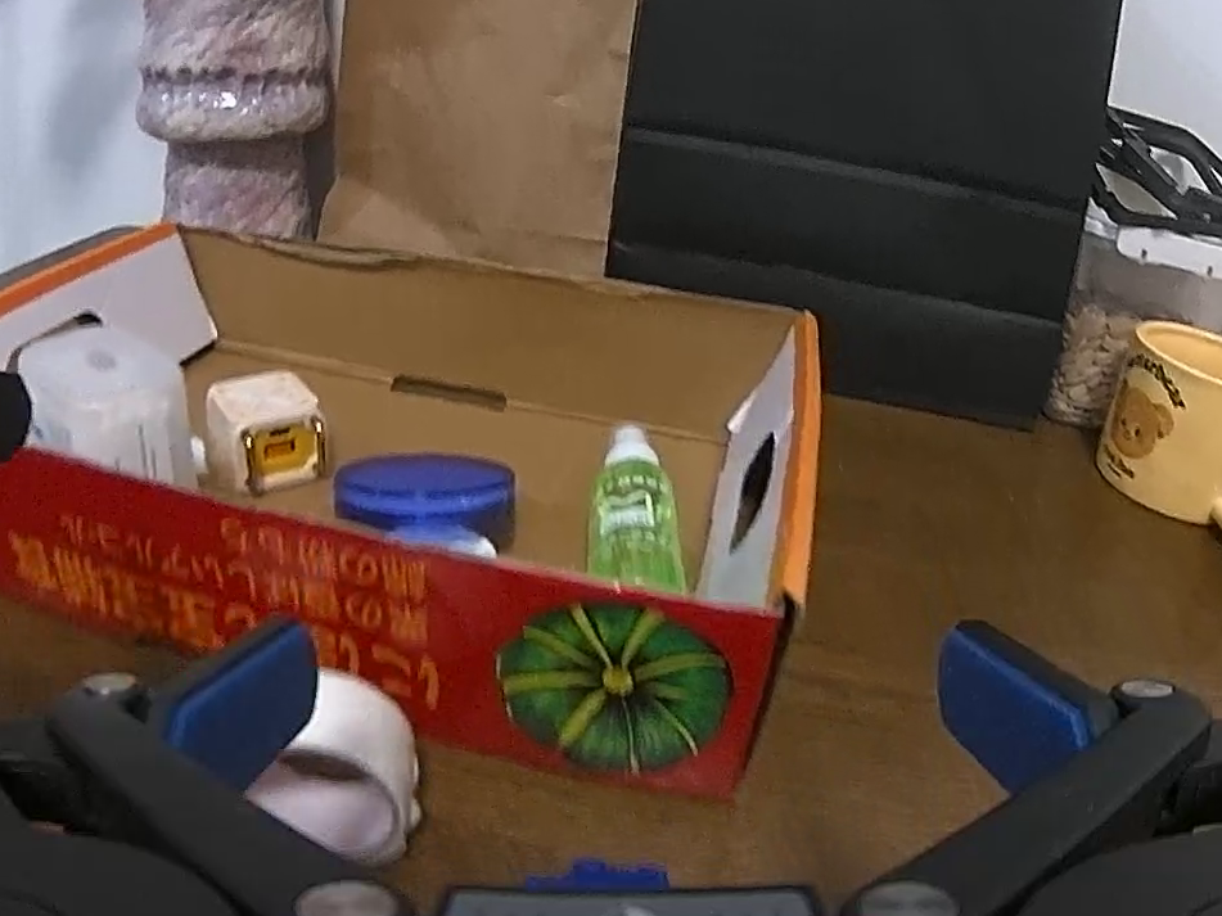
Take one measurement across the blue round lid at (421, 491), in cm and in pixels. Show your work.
Actual size ≈ 6.5 cm
Endpoints: (334, 489), (512, 494)
Size in pixels = √((512 − 334)² + (494 − 489)²) = 178 px
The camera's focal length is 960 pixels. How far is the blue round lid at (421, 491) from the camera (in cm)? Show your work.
Distance = focal length × actual size / size in pixels = 960 × 6.5 / 178 = 35.1 cm
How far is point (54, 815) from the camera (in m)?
0.07
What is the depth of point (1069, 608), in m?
0.35
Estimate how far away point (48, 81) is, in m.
0.70
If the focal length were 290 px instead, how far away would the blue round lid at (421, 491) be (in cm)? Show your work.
Distance = focal length × actual size / size in pixels = 290 × 6.5 / 178 = 10.6 cm
